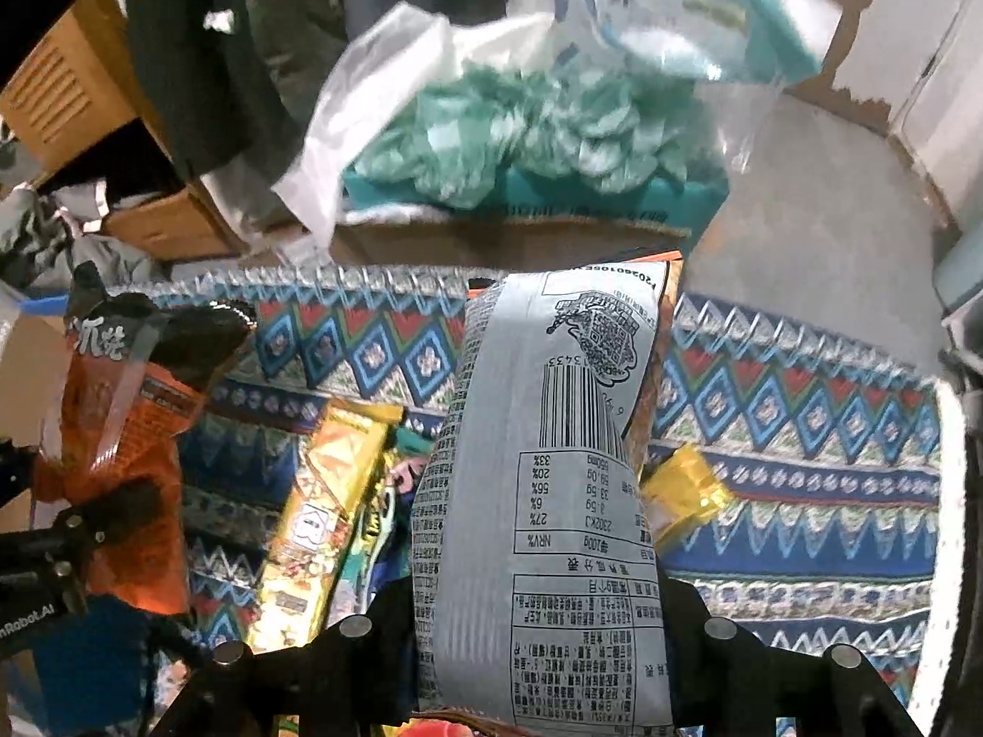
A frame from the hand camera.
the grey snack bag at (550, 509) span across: 1.9 inches
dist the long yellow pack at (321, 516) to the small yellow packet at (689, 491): 7.7 inches
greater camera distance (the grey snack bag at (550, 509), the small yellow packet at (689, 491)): the small yellow packet
